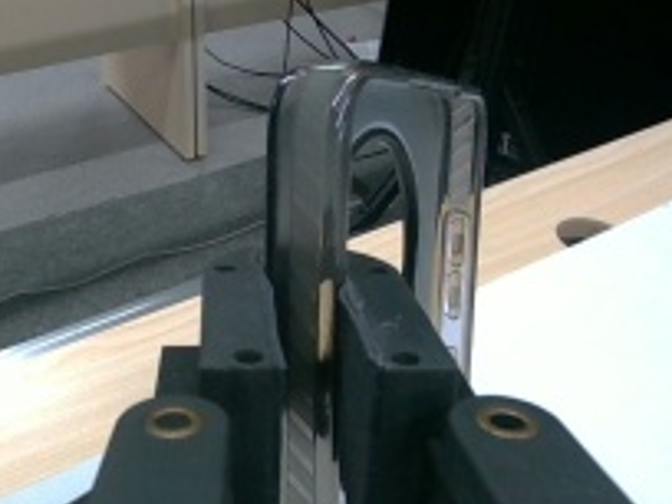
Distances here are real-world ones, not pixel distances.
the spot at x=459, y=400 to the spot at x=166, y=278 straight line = 4.7 feet
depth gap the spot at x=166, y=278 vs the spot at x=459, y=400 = 4.5 feet
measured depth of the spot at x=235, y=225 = 5.3 feet
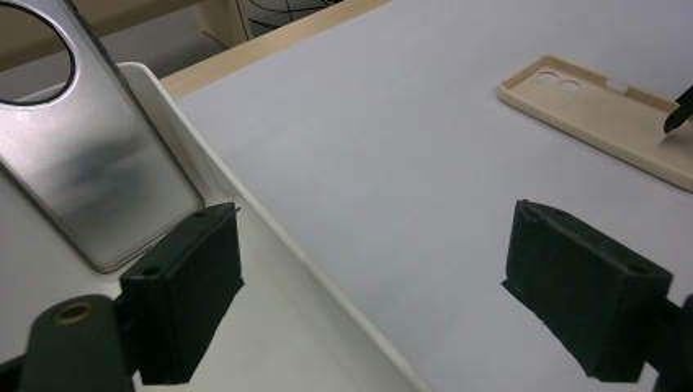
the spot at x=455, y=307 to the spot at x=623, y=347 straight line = 0.4 feet
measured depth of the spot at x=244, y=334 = 0.6 feet
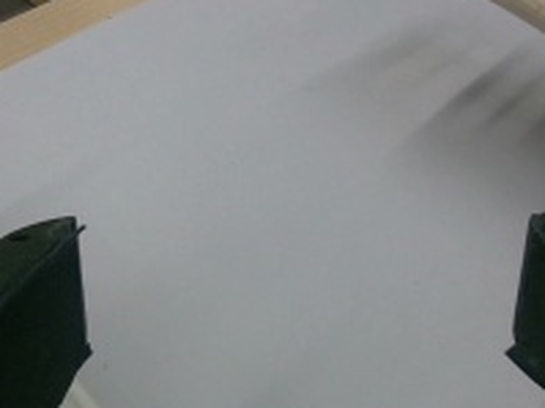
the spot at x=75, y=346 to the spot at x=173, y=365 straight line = 0.5 feet
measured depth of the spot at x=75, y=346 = 0.3 feet
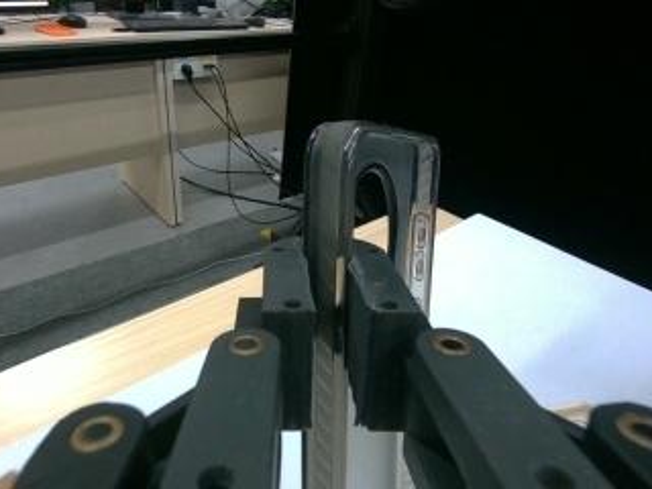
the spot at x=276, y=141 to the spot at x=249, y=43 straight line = 2.7 feet
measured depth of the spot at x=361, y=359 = 0.3 feet
